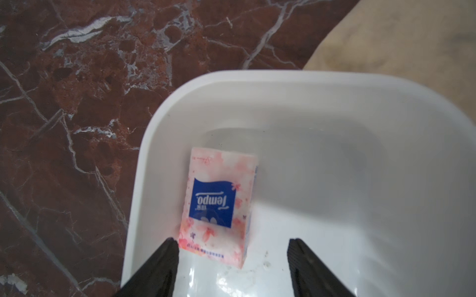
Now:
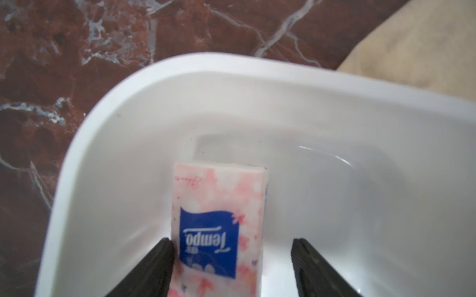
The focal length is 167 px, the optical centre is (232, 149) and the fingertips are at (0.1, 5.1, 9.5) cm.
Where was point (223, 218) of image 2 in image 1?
[225, 186]
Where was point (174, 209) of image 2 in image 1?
[190, 179]
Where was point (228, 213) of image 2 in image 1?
[229, 183]
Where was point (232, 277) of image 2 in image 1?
[229, 227]
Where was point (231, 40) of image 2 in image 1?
[225, 58]
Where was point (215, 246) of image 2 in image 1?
[218, 204]
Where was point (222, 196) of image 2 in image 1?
[225, 171]
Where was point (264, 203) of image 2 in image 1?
[253, 177]
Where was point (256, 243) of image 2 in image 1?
[246, 203]
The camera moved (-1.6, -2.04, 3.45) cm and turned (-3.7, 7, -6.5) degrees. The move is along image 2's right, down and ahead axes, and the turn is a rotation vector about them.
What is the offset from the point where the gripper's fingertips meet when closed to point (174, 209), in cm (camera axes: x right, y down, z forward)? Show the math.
In image 1: (190, 179)
Lens distortion: small
Corrected for the turn = (190, 179) rotated by (3.7, -7, 6.5) degrees = (165, 163)
Shift in y = 163 - 209 = -46 px
Pixels from centre = 163 - 149 = 14 px
Depth = (focal length · move down - pixels from centre · move ahead) / shift = (167 · (-2.04) - 14 · 3.45) / (-46) = (-340.68 - 48.3) / (-46) = -388.98 / (-46) = 8.5 cm
Right of the camera ≈ -2.9 cm
Down from the camera ≈ 2.8 cm
Offset = (right, down, depth) - fingertips = (-2.9, 2.8, 8.5) - (0.1, 5.1, 9.5) = (-3.0, -2.3, -1.0) cm
Is that point where the fingertips would close? no
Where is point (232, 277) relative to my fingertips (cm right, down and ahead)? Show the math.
In image 1: (229, 227)
Lens distortion: small
Corrected for the turn = (229, 227) rotated by (3.7, -7, 6.5) degrees = (201, 213)
Shift in y = 213 - 277 = -64 px
Pixels from centre = 213 - 149 = 64 px
Depth = (focal length · move down - pixels from centre · move ahead) / shift = (167 · (-2.04) - 64 · 3.45) / (-64) = (-340.68 - 220.8) / (-64) = -561.48 / (-64) = 8.8 cm
Right of the camera ≈ 0.0 cm
Down from the camera ≈ 6.3 cm
Offset = (right, down, depth) - fingertips = (0.0, 6.3, 8.8) - (0.1, 5.1, 9.5) = (-0.1, 1.2, -0.7) cm
Is that point where the fingertips would close? yes
